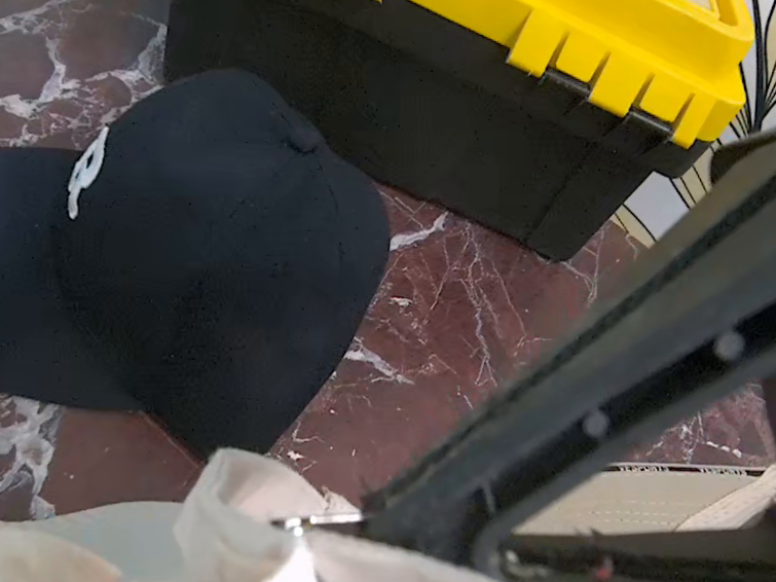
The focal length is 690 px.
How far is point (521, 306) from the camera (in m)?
0.487
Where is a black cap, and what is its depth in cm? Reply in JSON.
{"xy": [148, 271], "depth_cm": 30.9}
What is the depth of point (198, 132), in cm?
32.3
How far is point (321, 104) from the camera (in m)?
0.471
